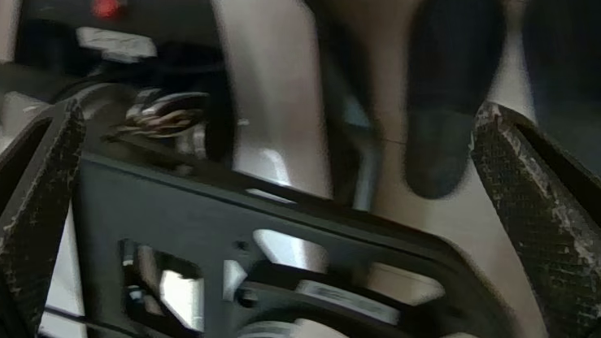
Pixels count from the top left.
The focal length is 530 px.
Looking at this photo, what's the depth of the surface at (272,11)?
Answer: 49.5 centimetres.
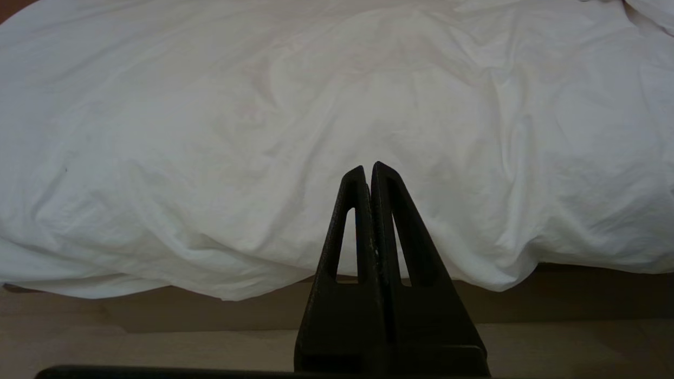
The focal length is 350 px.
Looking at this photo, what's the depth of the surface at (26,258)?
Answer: 53.5 centimetres.
